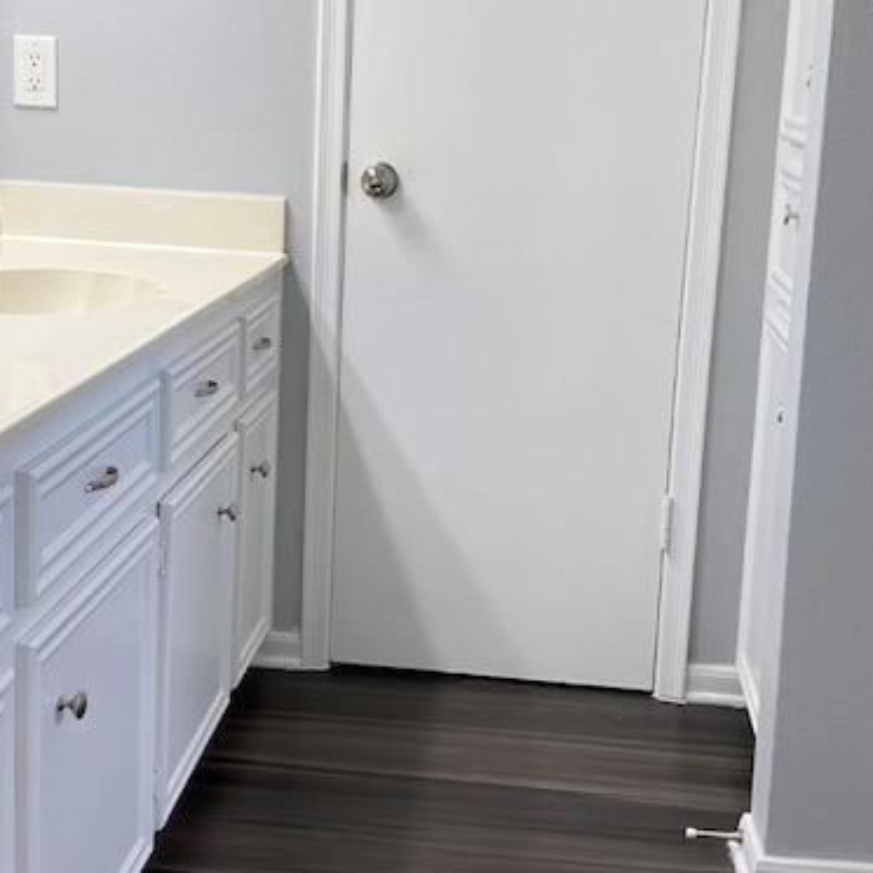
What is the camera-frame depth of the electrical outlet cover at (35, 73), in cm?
276.0
